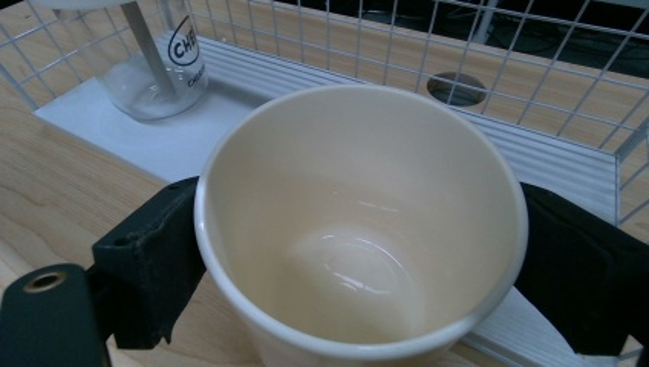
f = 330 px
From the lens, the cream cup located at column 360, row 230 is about 15cm away.
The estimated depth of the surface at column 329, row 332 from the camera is 12cm.
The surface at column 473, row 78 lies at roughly 29cm from the camera.
